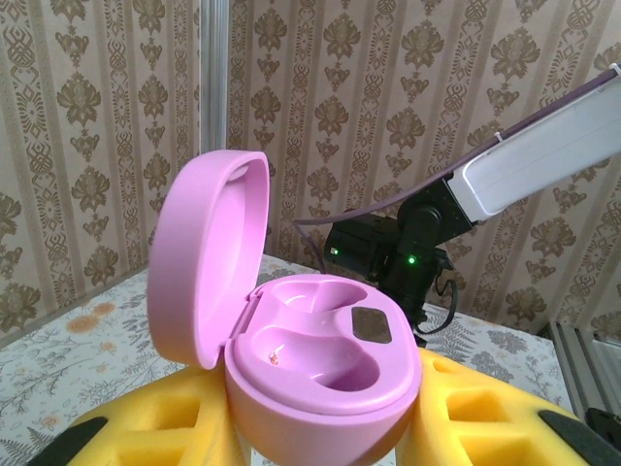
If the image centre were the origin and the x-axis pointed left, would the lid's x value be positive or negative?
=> positive
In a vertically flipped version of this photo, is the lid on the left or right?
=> left
